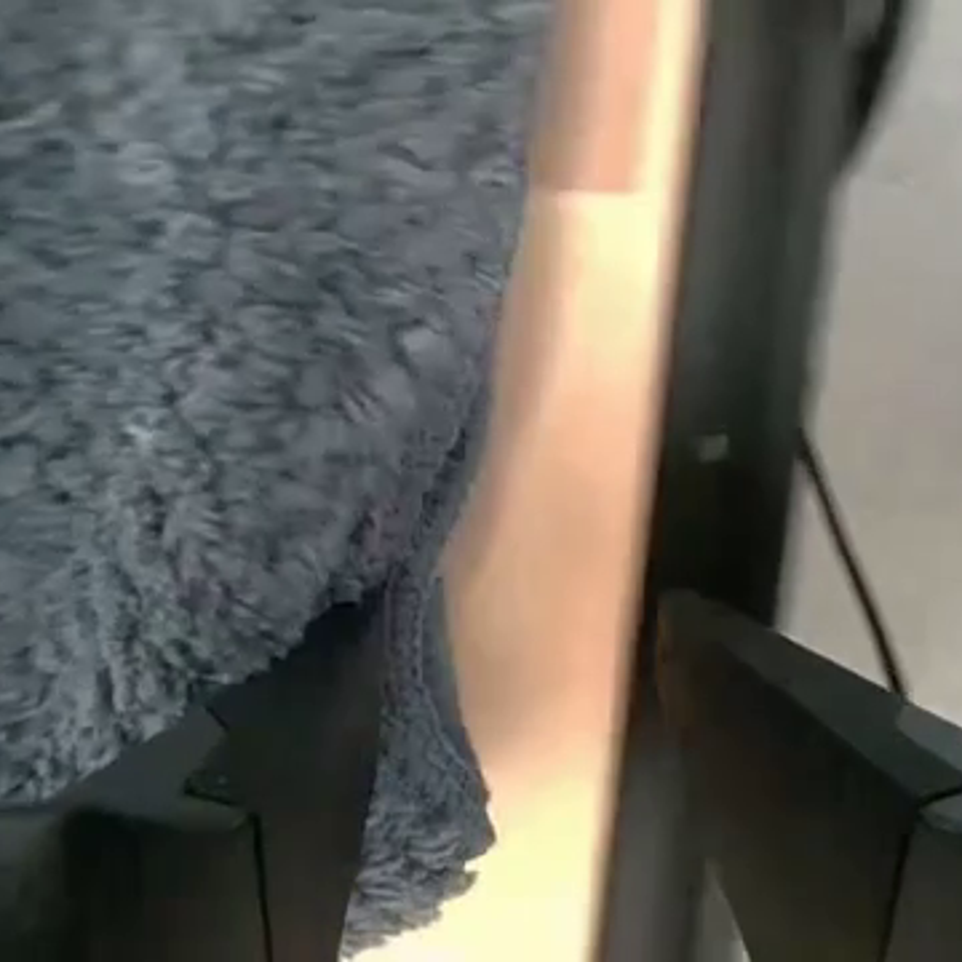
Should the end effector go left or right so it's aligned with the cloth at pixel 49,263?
For the cloth at pixel 49,263, it's left.
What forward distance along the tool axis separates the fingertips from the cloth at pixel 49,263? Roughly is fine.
The cloth at pixel 49,263 is 12 mm ahead.
